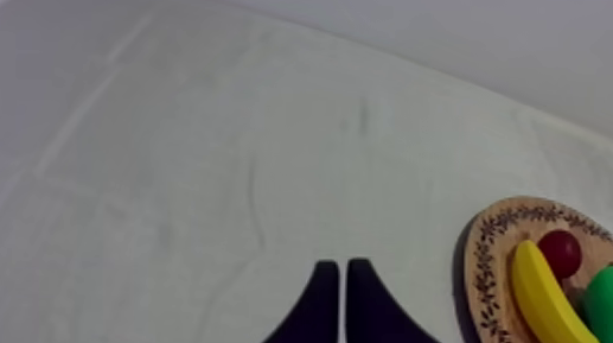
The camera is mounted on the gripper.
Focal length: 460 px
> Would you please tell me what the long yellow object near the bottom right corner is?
It looks like a banana.
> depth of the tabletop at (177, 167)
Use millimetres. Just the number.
399
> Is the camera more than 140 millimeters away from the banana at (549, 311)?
yes
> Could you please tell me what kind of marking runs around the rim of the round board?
The rim has a dark, decorative pattern on a light brown background.
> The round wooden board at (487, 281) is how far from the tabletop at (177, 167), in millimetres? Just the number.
288
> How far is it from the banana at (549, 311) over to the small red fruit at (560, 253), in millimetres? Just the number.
77
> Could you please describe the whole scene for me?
The photo looks down at a mostly bare, pale grey surface. At the right edge is a round, patterned wooden board or plate holding a yellow banana, a dark red round fruit and a green object that is partly cut off. The two dark tips of a gripper show at the bottom centre.
